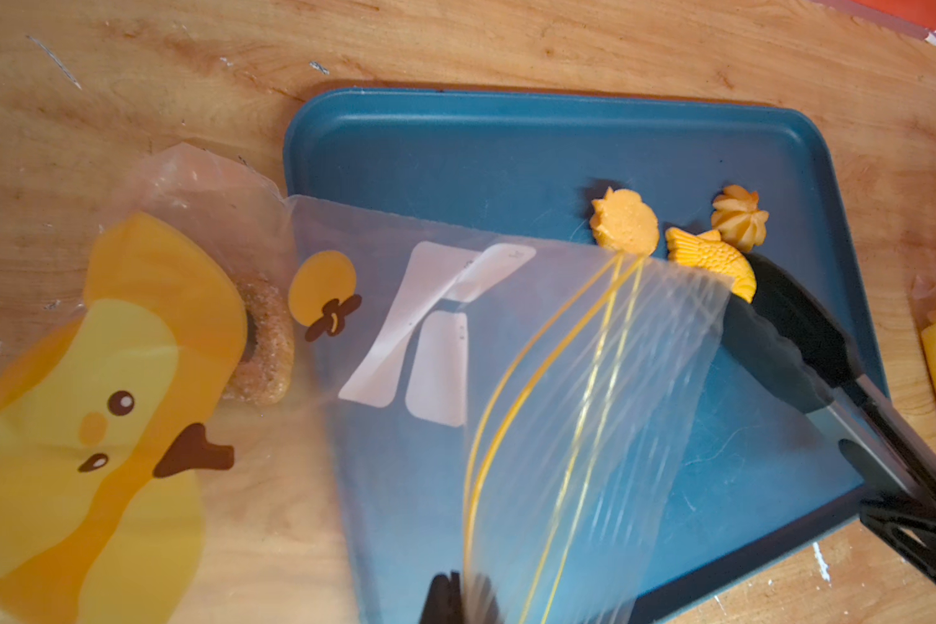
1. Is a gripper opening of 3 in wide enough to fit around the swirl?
Yes.
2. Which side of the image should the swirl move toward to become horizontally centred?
left
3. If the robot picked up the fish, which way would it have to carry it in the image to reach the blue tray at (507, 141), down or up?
up
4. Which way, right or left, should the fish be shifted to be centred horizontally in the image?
left
